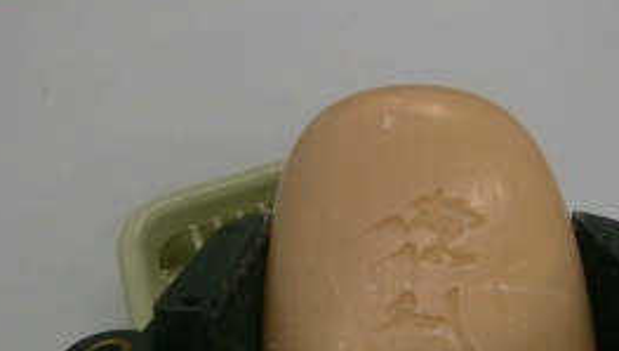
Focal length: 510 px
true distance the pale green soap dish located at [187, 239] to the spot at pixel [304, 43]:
140 millimetres
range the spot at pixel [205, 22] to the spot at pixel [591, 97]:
211 millimetres
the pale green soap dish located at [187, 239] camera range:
190 millimetres
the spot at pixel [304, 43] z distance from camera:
284 millimetres
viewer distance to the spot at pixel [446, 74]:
267 millimetres
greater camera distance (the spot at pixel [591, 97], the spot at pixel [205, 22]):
the spot at pixel [205, 22]
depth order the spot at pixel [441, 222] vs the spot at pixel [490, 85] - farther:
the spot at pixel [490, 85]
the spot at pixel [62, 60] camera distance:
280 millimetres
